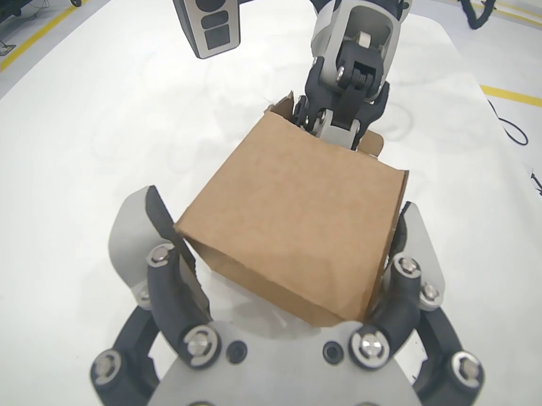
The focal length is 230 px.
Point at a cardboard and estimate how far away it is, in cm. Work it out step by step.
Pixel: (296, 218)
Opposite edges: (224, 162), (387, 253)
Size in the image = sqrt((387 - 224)^2 + (253 - 162)^2) = 187 px
Real size ≈ 8.2 cm
Depth = focal length * real size / size in the image = 230 * 8.2 / 187 = 10.1 cm
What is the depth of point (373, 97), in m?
0.125
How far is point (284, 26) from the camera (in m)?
0.334
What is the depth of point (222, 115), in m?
0.228
